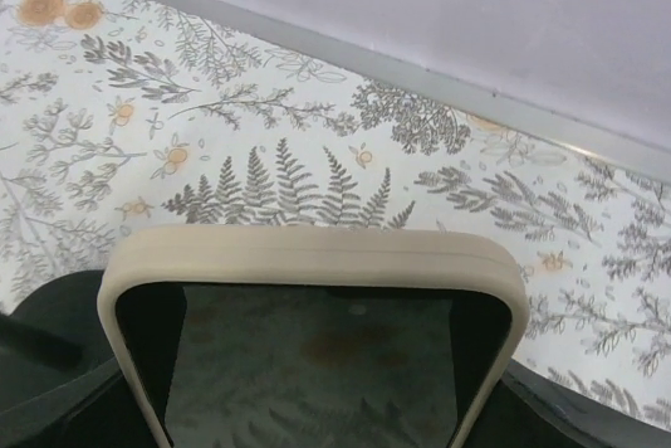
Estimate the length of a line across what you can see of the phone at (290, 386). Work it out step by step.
Actual size ≈ 7.1 cm
Opposite edges: (130, 382), (488, 392)
Apparent size = √((488 − 130)² + (392 − 382)²) = 358 px
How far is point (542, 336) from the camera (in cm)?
29.3
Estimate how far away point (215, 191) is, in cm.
34.8
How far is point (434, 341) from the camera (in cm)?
9.5
